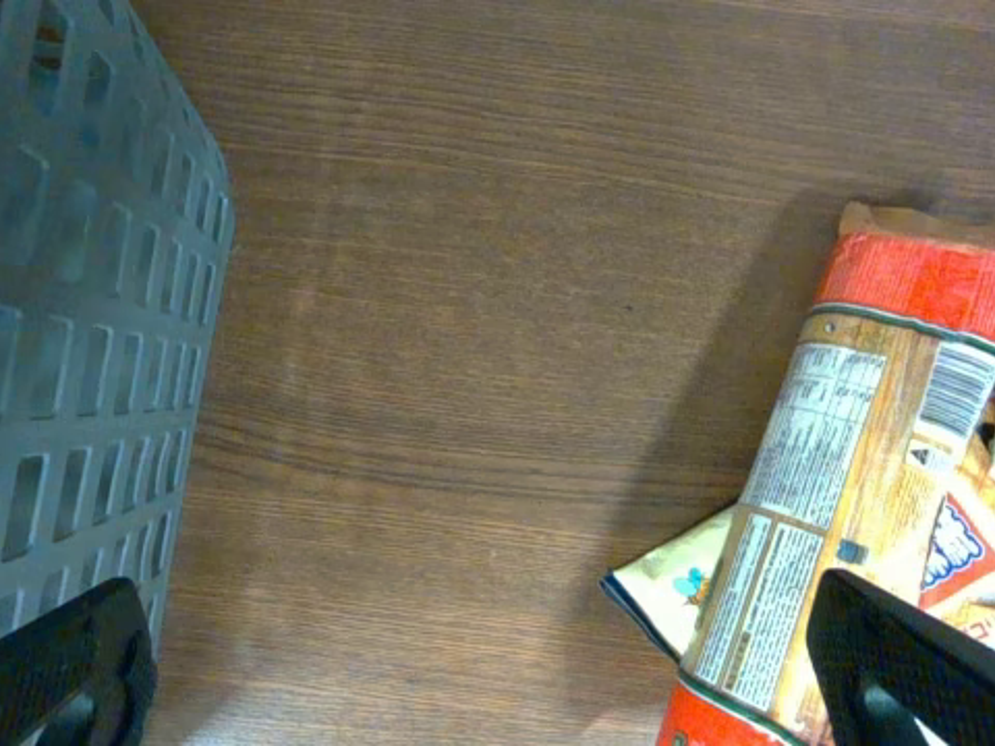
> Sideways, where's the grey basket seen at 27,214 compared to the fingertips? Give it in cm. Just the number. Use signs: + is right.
-11
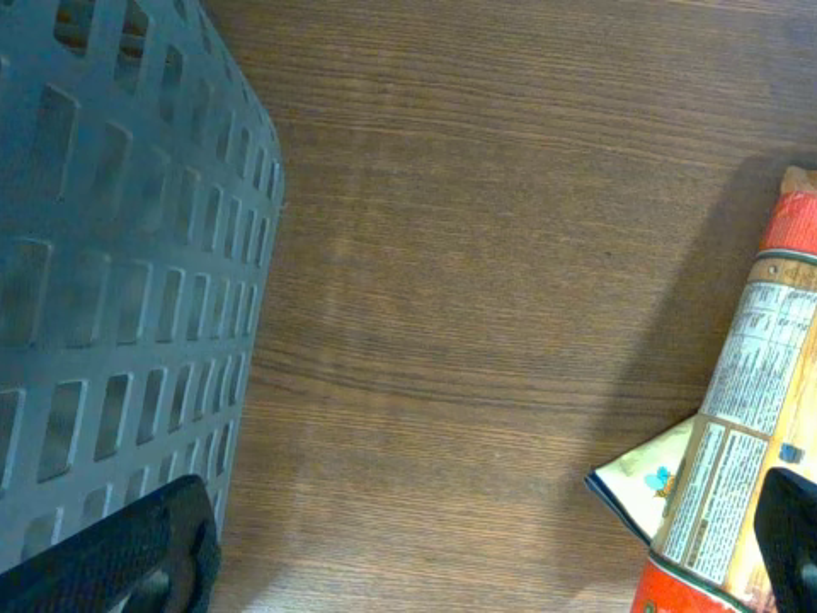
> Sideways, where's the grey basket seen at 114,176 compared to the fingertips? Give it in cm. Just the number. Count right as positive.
-11
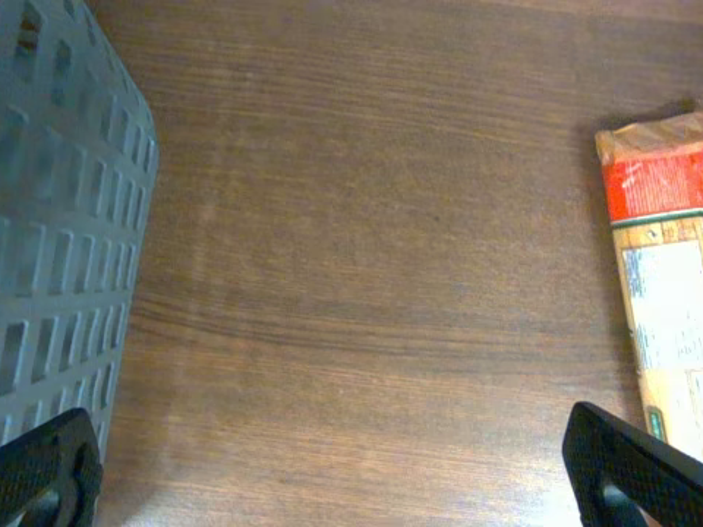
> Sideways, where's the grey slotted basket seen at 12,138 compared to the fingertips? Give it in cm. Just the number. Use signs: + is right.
-12
